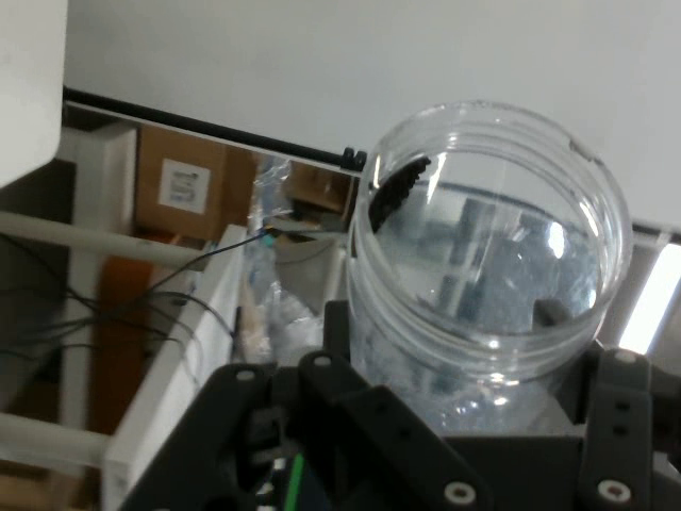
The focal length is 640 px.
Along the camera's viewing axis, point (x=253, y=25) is 108 centimeters out.
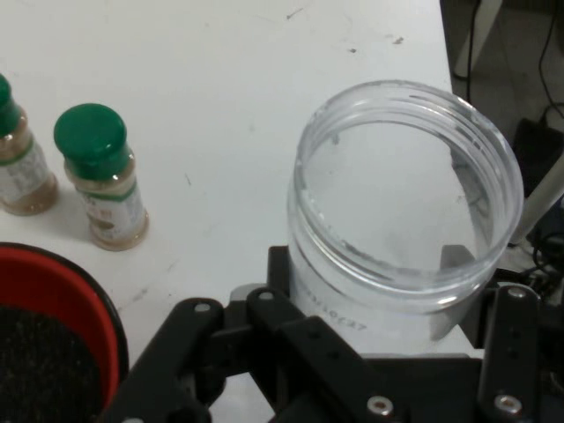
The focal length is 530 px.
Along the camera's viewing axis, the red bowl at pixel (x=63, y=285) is 29 centimeters out.
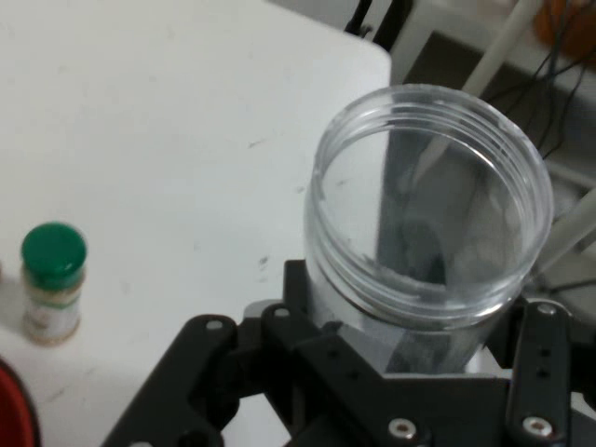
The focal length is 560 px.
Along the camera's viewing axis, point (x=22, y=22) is 58 centimeters out.
